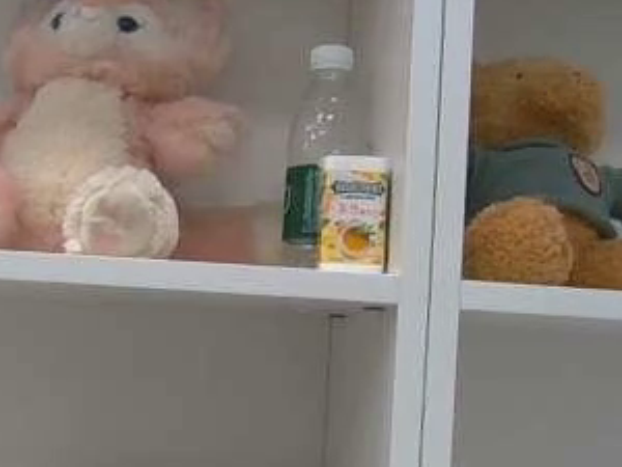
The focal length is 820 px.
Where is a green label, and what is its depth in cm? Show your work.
Position in the image: (303, 177)
Edges: (300, 167), (300, 243)
Apparent size = 243 - 167 = 76 px
Real size ≈ 5.6 cm
Depth = focal length * real size / apparent size = 820 * 5.6 / 76 = 60.4 cm
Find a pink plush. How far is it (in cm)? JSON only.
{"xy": [59, 169], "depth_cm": 58.5}
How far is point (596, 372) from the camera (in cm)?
72.8
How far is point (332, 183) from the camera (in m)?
0.528
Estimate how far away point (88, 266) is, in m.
0.492
